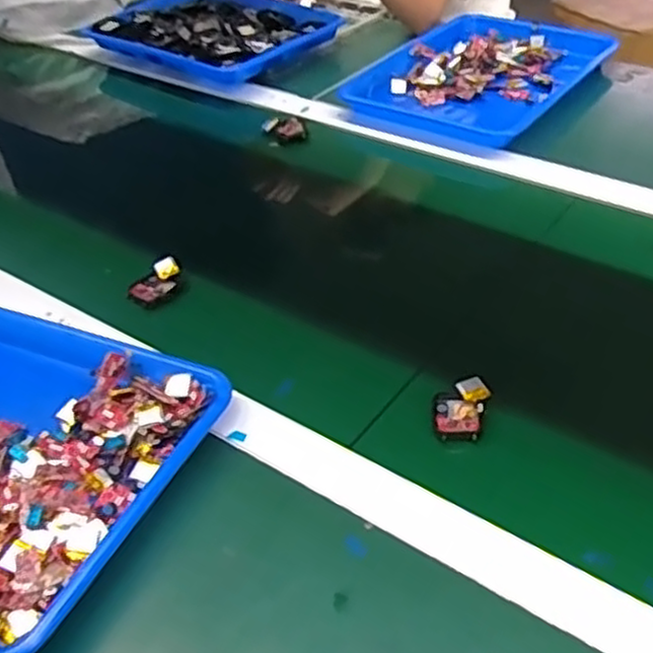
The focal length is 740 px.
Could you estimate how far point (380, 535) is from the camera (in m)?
0.474

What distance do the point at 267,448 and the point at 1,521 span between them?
0.178 meters

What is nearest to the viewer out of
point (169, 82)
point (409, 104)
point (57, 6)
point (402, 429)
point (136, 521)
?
point (136, 521)

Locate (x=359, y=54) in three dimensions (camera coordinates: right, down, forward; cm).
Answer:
(5.0, -38.1, 107.6)

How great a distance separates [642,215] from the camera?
0.677 m

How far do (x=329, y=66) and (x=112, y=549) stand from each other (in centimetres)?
77.2

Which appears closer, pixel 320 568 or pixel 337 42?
pixel 320 568

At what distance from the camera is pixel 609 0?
2183 mm

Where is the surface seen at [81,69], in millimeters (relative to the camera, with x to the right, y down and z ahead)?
(-381, -402, 1249)

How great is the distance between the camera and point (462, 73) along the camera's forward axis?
0.920 metres

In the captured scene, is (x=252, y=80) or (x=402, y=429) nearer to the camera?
(x=402, y=429)

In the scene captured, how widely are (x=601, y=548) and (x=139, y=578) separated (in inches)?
11.48

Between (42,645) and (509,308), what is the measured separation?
74.7 cm

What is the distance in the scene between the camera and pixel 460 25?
102.3cm

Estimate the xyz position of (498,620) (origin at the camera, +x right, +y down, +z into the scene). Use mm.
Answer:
(103, 175, 425)

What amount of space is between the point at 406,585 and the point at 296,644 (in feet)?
0.242

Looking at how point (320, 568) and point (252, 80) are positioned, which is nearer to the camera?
point (320, 568)

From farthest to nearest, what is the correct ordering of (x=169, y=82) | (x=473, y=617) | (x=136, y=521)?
(x=169, y=82), (x=136, y=521), (x=473, y=617)

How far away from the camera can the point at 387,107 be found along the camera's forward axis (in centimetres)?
92.1

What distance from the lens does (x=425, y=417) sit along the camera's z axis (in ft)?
1.776

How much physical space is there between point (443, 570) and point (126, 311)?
0.390 metres

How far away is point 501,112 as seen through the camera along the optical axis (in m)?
0.873

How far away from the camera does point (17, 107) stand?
4.247 ft
